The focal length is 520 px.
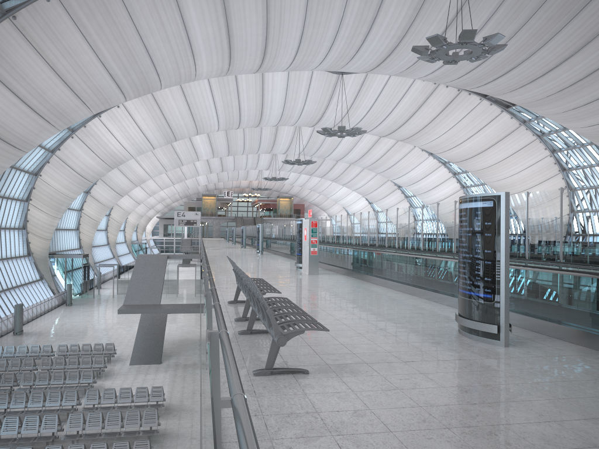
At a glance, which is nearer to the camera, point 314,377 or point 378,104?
point 314,377

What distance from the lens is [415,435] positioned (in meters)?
3.48

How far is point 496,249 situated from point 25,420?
48.1 ft

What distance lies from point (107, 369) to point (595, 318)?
21994 millimetres

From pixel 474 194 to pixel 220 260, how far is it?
19293mm

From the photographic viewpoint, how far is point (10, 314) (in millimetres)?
32569

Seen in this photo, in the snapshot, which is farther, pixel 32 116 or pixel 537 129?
pixel 537 129

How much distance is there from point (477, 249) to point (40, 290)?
4335 centimetres

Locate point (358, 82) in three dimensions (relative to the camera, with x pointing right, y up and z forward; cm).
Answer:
(488, 1178, 4309)

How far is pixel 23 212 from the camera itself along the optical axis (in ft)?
136

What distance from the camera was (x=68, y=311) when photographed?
40410mm

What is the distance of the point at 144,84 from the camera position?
2873 centimetres

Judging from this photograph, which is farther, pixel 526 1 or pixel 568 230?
pixel 526 1

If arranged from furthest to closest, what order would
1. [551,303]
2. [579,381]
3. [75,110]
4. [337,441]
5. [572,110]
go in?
[572,110] > [75,110] > [551,303] > [579,381] > [337,441]

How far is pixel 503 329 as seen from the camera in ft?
20.6

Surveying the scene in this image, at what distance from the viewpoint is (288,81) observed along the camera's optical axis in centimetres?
4214

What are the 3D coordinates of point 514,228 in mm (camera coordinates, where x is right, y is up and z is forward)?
(4361, -89, 10523)

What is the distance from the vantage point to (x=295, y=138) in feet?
208

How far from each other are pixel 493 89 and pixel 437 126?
42.7 ft

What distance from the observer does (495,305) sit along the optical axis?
6352 millimetres

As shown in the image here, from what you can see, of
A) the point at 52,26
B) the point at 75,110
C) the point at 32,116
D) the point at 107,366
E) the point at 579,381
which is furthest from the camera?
the point at 75,110

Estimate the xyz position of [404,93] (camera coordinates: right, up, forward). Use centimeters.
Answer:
(897, 1121, 4429)

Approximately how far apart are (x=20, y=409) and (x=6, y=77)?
47.7 feet
